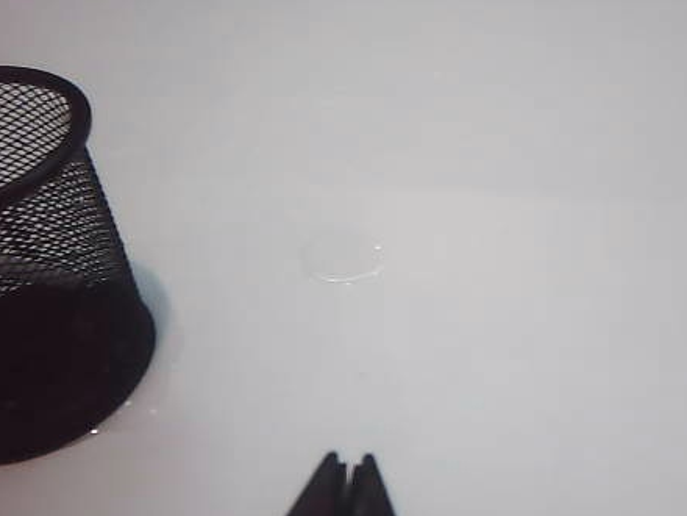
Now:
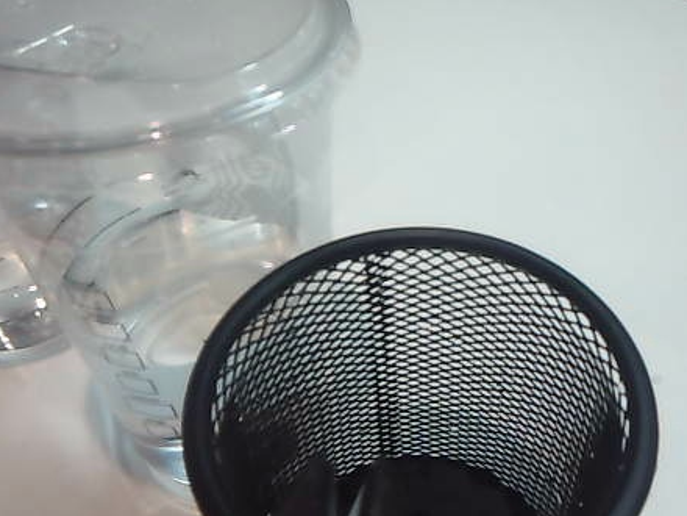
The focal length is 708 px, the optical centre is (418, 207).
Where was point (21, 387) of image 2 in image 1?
out of view
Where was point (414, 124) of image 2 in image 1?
hidden
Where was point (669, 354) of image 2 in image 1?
[210, 181]
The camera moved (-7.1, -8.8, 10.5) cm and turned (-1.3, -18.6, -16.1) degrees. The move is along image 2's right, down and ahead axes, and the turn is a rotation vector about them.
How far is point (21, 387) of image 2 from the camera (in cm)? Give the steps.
Same point in image 1: out of view, so can't triangulate
Depth ≈ 25.5 cm
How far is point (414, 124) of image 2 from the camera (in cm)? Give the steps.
Same point in image 1: hidden, so can't triangulate
Depth ≈ 38.7 cm
